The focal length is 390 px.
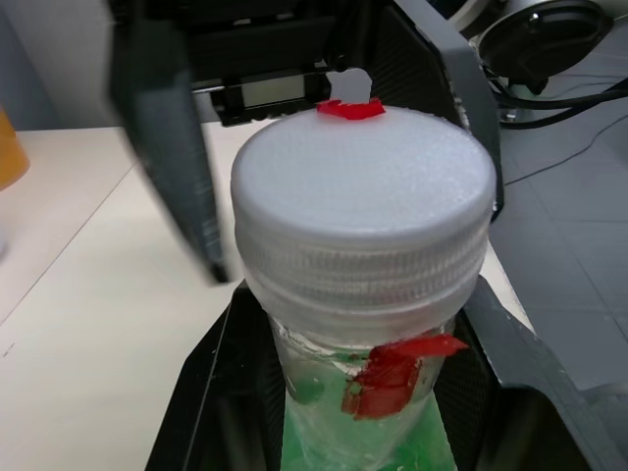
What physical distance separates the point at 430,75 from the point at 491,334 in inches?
2.06

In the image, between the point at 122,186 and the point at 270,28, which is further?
the point at 122,186

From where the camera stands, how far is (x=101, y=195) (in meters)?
0.433

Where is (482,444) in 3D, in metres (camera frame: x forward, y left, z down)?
(0.061, -0.027, 0.034)

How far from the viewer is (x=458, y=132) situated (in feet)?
0.203

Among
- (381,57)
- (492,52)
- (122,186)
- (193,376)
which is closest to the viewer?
(193,376)

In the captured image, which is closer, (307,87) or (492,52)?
(307,87)

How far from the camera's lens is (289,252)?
0.165 ft

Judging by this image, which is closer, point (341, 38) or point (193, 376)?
point (193, 376)

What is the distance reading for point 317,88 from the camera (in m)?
0.120

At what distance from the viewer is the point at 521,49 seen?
0.206 m

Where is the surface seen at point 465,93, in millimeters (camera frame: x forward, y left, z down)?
(74, -29, -27)

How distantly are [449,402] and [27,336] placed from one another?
322 mm

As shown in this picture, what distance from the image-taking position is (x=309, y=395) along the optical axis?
0.068m

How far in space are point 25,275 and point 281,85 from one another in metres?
0.337

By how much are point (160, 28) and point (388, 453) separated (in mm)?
109

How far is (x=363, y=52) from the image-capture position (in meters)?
0.105

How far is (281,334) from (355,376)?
0.014m

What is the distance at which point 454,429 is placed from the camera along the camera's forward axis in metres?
0.065

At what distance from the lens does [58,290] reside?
0.319 meters

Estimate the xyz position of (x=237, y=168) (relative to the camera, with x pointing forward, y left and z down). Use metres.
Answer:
(0.058, 0.011, -0.010)

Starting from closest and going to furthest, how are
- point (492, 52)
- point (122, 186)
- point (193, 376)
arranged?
point (193, 376) → point (492, 52) → point (122, 186)
